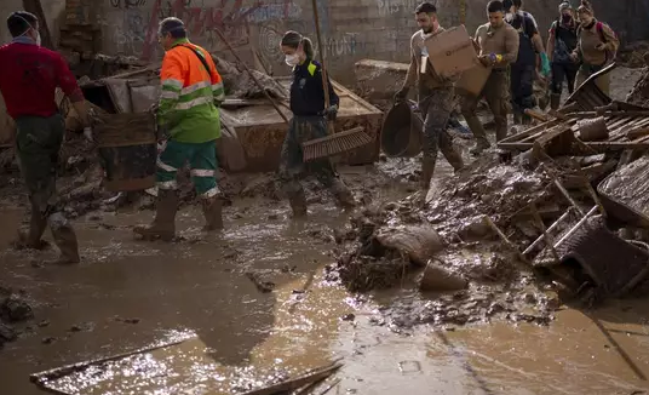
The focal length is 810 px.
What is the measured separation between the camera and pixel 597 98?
7.52 metres

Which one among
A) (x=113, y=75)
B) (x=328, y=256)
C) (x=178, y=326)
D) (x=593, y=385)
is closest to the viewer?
(x=593, y=385)

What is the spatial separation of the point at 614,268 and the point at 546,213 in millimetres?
1044

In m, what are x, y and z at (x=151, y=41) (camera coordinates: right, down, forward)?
(-2.39, -2.15, 11.10)

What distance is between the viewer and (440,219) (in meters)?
6.26

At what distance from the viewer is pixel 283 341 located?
4.40 meters

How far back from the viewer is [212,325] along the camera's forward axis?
466 cm

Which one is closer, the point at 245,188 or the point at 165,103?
the point at 165,103

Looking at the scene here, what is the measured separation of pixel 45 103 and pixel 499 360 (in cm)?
359

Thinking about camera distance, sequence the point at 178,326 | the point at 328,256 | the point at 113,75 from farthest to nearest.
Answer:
1. the point at 113,75
2. the point at 328,256
3. the point at 178,326

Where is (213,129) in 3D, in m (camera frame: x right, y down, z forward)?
(-0.89, -0.55, 6.47)

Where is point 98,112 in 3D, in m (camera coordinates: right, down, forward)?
(-2.23, -0.84, 7.94)

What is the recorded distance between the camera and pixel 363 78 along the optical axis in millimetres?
11601

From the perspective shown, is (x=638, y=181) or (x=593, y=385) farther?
(x=638, y=181)

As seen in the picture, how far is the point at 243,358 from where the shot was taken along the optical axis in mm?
4173

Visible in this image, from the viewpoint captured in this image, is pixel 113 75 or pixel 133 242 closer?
pixel 133 242

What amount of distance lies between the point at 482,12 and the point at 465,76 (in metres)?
10.0

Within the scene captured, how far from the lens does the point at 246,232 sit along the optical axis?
22.1ft

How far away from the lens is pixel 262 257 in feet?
19.7

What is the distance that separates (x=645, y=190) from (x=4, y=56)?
14.4 feet

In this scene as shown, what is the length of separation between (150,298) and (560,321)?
249cm

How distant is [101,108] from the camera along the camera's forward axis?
27.9 ft

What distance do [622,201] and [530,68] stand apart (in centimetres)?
478
